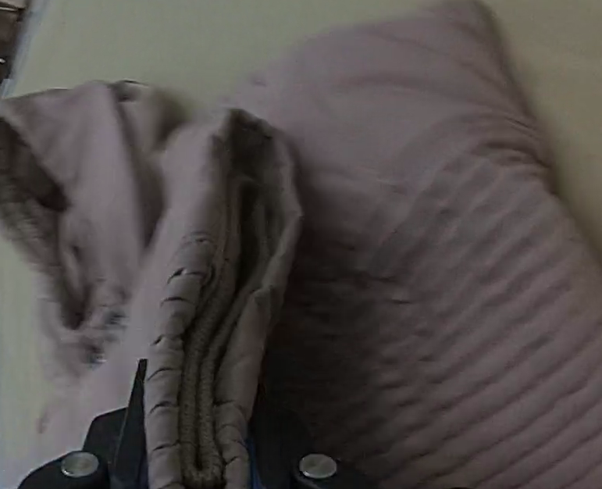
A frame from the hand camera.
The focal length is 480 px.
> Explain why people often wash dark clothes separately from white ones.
Dye from dark clothes can run in the wash and stain the white ones.
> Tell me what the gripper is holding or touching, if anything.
It is holding a bunched-up piece of pinkish-beige fabric.
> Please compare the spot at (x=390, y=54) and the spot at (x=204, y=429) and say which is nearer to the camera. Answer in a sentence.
It looks like the spot at (x=204, y=429) is nearer.
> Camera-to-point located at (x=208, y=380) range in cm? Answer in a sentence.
That's 9.0 centimetres.
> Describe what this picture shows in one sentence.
A dark gripper holds a bunched, pinkish-beige piece of fabric above a pale yellowish surface, beside a mauve fabric item with ridged lines across it.
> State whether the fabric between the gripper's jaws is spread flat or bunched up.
Bunched up and folded
